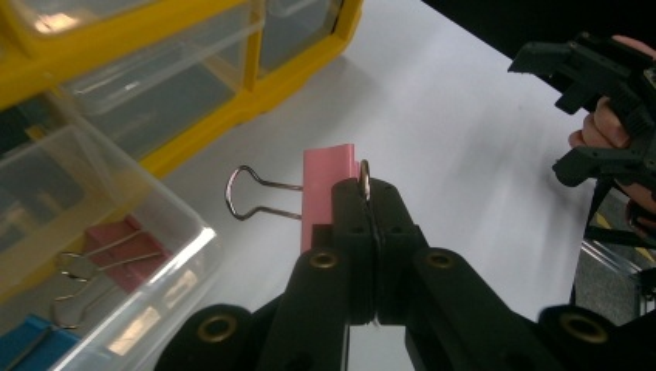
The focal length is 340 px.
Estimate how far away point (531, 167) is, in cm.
34.6
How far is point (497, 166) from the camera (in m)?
0.333
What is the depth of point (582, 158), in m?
0.200
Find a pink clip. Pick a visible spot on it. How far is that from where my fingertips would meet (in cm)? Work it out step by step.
Where the fingertips would meet: at (356, 207), depth ≈ 11.4 cm
Pink clip: at (133, 255), depth ≈ 17.7 cm
Ahead = object depth - fingertip depth = 17.7 - 11.4 = 6.3 cm
Right of the fingertips ≈ -11.3 cm
Down from the fingertips ≈ 3.0 cm
Straight-line distance = sqrt(ahead^2 + right^2 + down^2) = sqrt(6.3^2 + (-11.3)^2 + 3.0^2) = 13.3 cm
